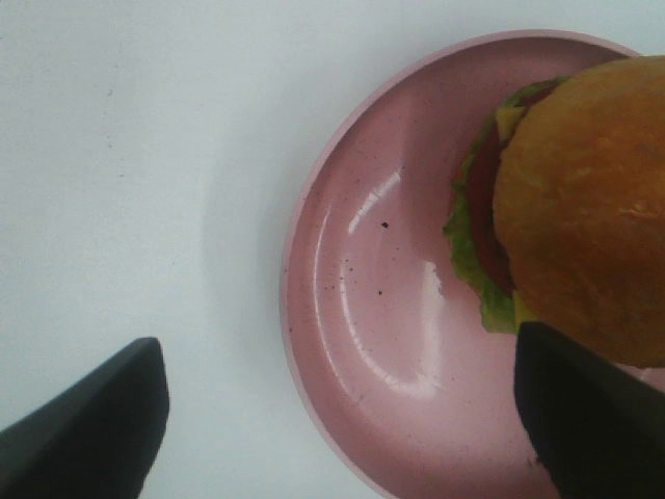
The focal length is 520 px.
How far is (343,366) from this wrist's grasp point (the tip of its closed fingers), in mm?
105

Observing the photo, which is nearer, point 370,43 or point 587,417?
point 587,417

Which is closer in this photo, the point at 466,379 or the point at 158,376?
the point at 158,376

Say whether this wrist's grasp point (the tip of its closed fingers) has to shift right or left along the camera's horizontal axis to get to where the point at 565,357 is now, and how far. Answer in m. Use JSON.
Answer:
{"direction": "right", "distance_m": 0.044}

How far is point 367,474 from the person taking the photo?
216 mm

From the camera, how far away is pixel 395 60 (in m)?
0.22

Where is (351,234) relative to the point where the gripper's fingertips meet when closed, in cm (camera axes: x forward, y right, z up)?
(9.7, 0.8, 3.0)

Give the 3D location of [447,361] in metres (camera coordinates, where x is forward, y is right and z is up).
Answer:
(0.229, 0.050, -0.057)

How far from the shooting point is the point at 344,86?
0.698 feet

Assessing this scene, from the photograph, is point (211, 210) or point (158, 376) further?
point (211, 210)

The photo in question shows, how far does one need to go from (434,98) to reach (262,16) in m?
0.08

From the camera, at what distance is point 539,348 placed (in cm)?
10.7

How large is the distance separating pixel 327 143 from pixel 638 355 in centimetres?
12.8

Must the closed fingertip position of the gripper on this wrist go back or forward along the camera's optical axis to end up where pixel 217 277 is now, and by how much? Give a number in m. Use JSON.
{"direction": "forward", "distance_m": 0.090}

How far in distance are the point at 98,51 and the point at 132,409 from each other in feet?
0.50

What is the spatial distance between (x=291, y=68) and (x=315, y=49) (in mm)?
12

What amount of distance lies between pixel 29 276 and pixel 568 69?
0.24 metres

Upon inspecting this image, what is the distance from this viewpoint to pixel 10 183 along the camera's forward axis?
7.92 inches

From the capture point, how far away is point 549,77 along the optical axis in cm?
22.2

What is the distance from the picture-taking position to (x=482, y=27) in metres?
0.22

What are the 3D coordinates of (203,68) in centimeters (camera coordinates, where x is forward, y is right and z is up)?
(20.5, -5.1, 6.4)

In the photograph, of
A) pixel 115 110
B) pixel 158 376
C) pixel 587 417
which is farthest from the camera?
pixel 115 110

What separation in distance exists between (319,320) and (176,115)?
10.1 centimetres

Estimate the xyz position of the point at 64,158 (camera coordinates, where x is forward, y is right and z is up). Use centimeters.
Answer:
(20.1, -10.2, 2.8)

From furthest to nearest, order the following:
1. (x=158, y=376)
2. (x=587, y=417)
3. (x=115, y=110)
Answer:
(x=115, y=110) > (x=158, y=376) > (x=587, y=417)

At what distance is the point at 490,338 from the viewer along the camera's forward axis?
0.753 ft

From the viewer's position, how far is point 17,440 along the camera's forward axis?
0.250 ft
